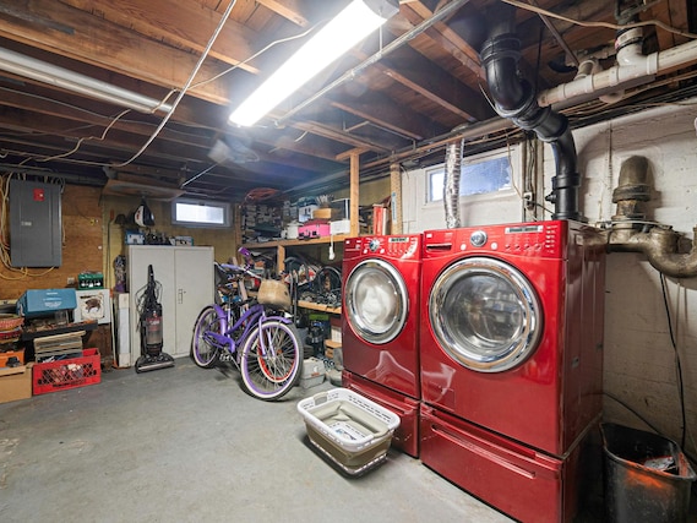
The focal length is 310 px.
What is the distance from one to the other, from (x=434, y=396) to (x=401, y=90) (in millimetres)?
2203

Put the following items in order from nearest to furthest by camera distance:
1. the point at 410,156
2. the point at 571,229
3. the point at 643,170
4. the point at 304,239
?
the point at 571,229 → the point at 643,170 → the point at 410,156 → the point at 304,239

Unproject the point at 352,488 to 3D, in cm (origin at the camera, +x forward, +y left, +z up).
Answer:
(191, -1, -138)

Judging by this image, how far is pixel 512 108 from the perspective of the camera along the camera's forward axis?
1869mm

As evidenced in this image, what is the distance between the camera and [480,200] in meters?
2.90

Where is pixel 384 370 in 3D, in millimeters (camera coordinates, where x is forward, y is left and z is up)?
(2365, -257, -818)

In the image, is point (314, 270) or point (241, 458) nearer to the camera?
point (241, 458)

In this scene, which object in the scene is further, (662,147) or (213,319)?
(213,319)

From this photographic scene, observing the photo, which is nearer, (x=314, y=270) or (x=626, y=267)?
(x=626, y=267)

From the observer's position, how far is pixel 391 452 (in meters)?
2.29

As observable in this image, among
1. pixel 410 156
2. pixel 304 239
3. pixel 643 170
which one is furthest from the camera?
pixel 304 239

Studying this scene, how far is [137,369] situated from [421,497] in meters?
3.59

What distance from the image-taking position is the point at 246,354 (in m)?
3.15

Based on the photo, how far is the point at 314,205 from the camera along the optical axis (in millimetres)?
4164

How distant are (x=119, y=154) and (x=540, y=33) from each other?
4.06 metres

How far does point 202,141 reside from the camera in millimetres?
2991

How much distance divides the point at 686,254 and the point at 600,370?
2.86 ft

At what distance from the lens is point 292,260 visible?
437cm

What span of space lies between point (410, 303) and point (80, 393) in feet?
11.6

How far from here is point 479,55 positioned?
177 centimetres

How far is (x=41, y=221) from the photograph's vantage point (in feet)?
11.9

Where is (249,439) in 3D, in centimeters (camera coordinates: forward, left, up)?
(237, 77, -137)

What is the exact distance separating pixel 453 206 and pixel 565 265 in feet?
3.97
